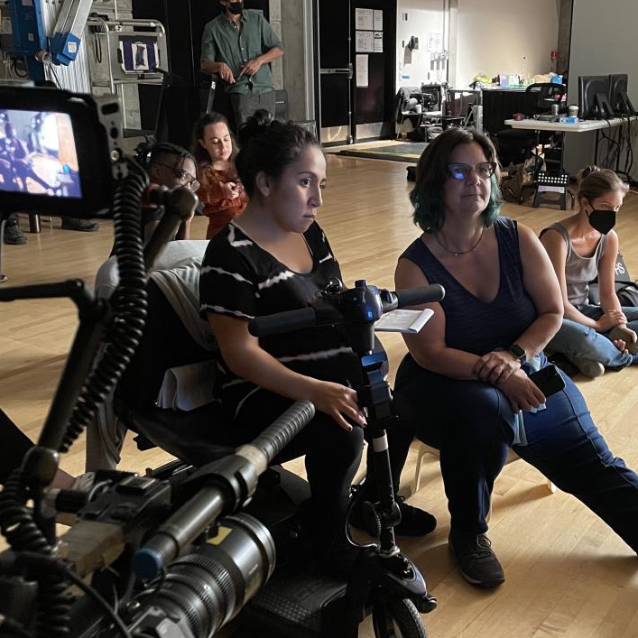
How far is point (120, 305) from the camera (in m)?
0.77
